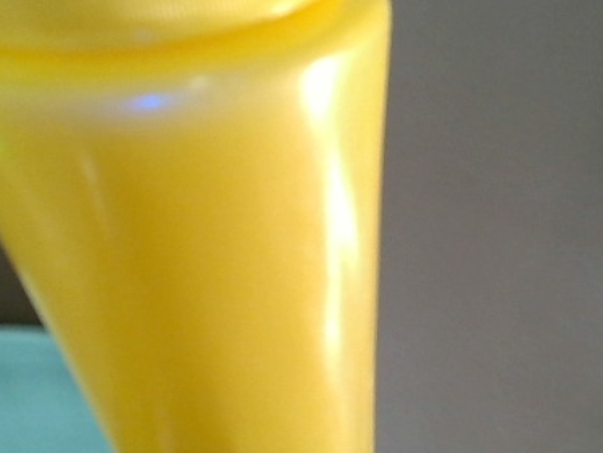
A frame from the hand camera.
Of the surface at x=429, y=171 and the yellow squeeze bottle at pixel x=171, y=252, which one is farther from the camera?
the surface at x=429, y=171

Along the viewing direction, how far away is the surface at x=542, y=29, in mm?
around 222 millimetres

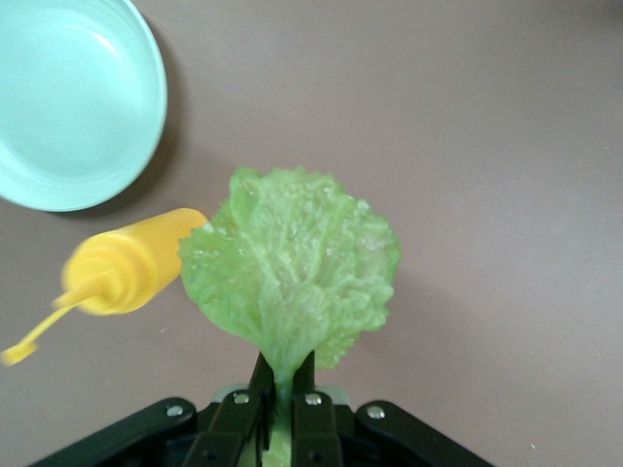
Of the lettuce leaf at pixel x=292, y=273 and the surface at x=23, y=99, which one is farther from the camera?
the surface at x=23, y=99

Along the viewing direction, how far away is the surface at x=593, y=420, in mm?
around 363 millimetres

